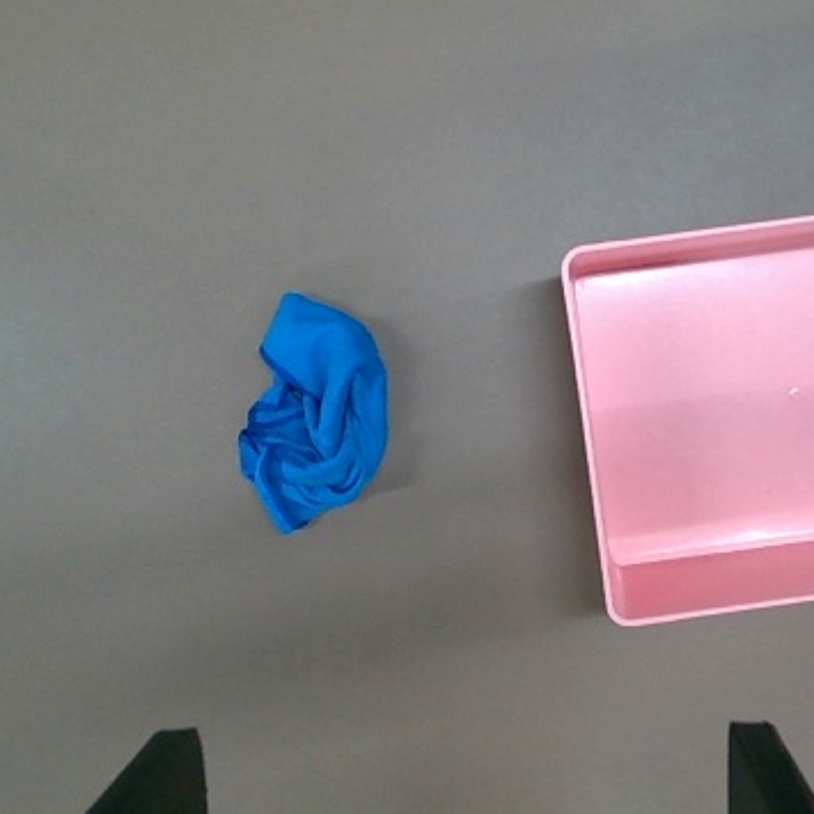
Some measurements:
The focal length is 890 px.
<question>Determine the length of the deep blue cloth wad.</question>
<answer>I make the deep blue cloth wad about 16.3 centimetres.</answer>
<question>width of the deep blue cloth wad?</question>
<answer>It measures about 9.8 centimetres.</answer>
